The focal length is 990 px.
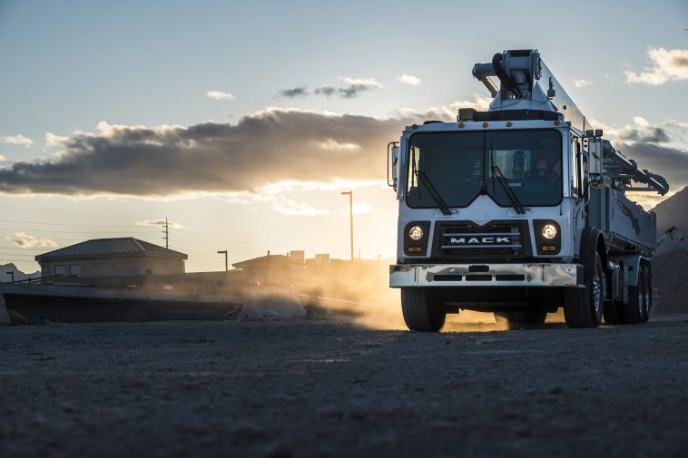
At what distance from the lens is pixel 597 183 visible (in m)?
16.4

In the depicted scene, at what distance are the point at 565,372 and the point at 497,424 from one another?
3.24 metres

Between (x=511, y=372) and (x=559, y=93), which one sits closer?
(x=511, y=372)

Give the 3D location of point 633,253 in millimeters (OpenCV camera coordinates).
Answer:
(6503, 550, 22172)

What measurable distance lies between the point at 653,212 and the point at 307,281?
39.2 meters

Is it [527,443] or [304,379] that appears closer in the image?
[527,443]

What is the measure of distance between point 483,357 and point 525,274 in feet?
18.5

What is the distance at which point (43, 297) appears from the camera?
109 feet

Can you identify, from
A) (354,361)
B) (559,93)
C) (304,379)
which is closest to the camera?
(304,379)

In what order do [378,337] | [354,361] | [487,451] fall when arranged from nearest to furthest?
[487,451], [354,361], [378,337]

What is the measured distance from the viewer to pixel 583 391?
6828 mm

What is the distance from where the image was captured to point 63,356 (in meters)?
11.2

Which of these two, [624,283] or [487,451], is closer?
[487,451]

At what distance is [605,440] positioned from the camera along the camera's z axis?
485 centimetres

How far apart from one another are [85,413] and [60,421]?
325 mm

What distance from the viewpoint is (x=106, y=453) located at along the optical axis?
451 cm

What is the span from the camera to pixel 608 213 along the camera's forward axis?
63.1ft

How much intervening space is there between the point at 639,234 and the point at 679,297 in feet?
64.5

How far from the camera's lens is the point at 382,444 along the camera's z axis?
4.70 meters

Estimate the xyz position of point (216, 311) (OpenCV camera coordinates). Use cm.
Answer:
(-470, 304, 3641)

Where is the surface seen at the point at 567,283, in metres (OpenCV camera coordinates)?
(3.50, 0.85, 15.46)

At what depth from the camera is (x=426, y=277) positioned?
1569 centimetres

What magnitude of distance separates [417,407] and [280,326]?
1467 centimetres
